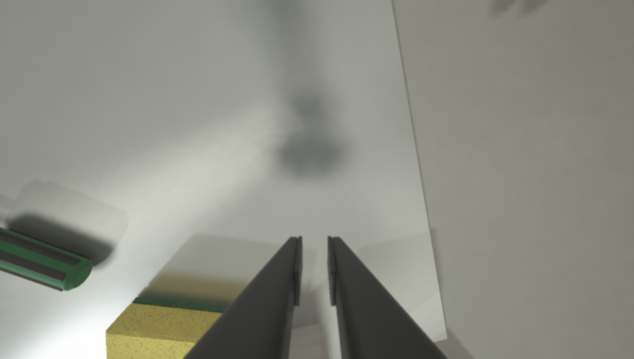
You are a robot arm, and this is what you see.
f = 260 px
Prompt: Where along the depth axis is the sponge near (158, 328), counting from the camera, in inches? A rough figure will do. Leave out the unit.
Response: 7

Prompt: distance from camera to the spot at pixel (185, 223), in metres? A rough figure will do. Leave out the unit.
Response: 0.19

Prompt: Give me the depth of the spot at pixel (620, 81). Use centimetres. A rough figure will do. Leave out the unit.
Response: 17

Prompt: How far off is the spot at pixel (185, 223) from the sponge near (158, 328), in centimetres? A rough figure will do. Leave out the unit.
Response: 7

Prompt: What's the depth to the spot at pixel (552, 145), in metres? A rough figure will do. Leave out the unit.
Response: 0.18

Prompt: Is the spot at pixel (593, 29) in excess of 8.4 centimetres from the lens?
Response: yes

